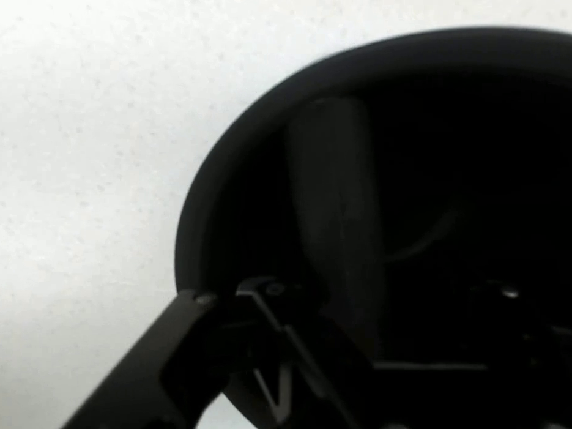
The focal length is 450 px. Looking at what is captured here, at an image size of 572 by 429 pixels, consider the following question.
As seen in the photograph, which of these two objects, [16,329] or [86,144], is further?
[16,329]

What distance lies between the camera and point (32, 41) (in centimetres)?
26.4

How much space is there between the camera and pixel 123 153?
291 millimetres

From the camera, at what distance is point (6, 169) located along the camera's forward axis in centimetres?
29.5

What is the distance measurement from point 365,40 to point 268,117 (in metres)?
0.168

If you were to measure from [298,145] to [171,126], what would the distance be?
177 mm

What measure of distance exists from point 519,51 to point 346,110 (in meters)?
0.042

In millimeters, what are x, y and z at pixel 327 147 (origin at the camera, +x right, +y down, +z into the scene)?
(12, -19, 125)

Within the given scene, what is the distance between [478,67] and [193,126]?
0.208 meters

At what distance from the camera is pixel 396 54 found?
0.108m

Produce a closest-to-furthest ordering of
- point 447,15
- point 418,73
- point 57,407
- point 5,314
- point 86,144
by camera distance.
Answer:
point 418,73, point 447,15, point 86,144, point 5,314, point 57,407

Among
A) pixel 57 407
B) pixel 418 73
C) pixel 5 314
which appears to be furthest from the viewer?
pixel 57 407

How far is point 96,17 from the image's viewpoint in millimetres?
258

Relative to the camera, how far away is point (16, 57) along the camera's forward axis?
267mm

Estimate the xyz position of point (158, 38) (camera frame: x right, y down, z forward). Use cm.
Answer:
(-7.4, -10.2, 26.3)

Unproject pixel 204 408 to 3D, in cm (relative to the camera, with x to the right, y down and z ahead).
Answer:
(-1.9, 4.4, 10.2)

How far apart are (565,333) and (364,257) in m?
0.056

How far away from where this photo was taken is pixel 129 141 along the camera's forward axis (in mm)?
287

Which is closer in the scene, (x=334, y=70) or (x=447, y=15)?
(x=334, y=70)

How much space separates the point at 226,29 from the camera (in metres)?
0.261

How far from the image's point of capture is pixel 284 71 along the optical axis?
0.887 feet

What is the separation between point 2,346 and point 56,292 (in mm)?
72
